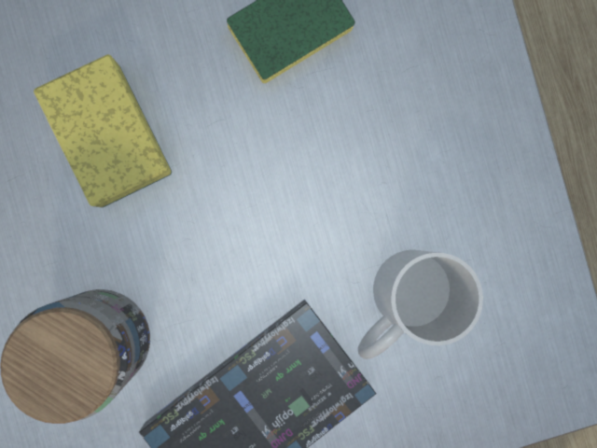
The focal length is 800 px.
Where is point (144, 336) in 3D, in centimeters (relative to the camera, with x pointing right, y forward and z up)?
(-12.2, 63.7, -8.9)

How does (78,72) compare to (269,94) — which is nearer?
(78,72)

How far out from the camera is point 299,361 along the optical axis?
0.65 meters

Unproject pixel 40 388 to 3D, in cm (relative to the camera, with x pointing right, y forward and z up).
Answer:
(-16.9, 53.1, -10.8)

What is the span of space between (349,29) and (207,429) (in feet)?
1.14

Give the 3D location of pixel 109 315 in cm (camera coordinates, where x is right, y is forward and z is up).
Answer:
(-13.1, 56.1, -6.4)

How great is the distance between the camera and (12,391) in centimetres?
53.0

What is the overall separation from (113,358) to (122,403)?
0.15m

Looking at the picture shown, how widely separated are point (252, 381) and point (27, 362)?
18.4 cm

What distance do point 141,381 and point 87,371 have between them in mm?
147

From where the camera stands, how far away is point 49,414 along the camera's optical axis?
531 mm

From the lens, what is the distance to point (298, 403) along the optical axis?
2.114 ft

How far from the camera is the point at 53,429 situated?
0.67 m

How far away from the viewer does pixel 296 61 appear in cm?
66.3

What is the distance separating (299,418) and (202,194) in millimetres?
201

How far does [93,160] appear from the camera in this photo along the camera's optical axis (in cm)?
63.5

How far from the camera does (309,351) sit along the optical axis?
64.5 centimetres

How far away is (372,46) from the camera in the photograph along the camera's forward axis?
2.249 feet

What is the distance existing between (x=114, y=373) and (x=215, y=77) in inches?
10.69
